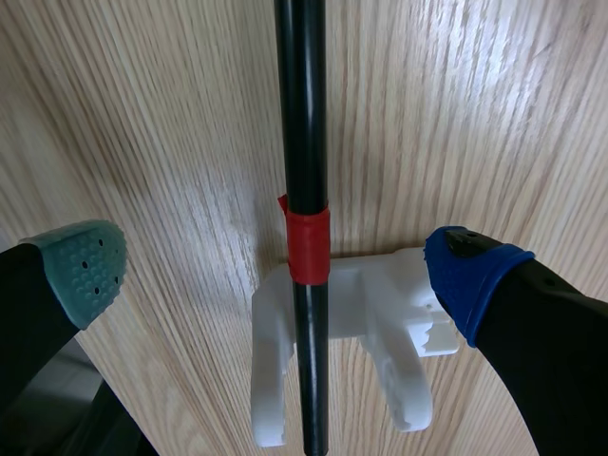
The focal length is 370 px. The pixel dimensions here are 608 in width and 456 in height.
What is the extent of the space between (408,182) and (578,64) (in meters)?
0.062

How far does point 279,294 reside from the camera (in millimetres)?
142

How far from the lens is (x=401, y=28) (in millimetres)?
103

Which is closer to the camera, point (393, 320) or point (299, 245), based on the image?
point (299, 245)

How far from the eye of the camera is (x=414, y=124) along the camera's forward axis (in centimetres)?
12.1

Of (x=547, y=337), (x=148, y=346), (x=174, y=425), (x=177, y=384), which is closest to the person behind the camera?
(x=547, y=337)

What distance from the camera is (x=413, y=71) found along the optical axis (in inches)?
4.36

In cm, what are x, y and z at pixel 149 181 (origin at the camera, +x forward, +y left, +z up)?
(12.6, 5.5, 1.5)

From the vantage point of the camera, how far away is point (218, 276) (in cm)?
15.5

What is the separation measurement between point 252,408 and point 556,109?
139 millimetres

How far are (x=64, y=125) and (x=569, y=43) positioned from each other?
0.154 meters

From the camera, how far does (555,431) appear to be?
67 millimetres

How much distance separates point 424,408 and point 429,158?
0.270 feet

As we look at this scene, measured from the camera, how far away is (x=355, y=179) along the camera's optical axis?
0.132 meters

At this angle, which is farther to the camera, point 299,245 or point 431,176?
point 431,176

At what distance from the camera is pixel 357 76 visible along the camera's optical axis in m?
0.111

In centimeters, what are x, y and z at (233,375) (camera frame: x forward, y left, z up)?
(20.0, 4.2, -8.1)

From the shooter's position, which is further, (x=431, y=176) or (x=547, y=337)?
(x=431, y=176)

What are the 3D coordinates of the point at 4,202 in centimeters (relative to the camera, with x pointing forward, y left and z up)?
(12.7, 10.6, 0.8)

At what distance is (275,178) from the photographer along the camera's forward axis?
129 millimetres

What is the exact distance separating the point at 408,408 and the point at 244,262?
80 mm

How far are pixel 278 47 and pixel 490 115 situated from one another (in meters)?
0.076

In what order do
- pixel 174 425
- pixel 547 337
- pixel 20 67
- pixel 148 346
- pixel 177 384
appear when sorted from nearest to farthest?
pixel 547 337 < pixel 20 67 < pixel 148 346 < pixel 177 384 < pixel 174 425
